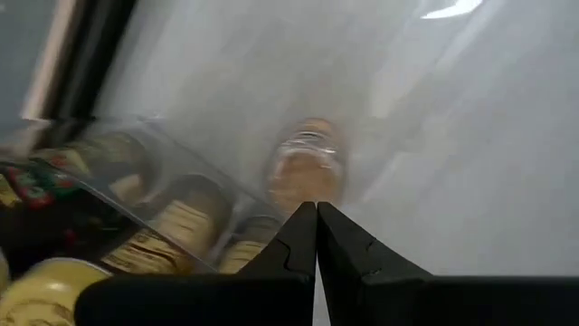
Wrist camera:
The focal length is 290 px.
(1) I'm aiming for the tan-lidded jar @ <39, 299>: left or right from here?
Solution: Left.
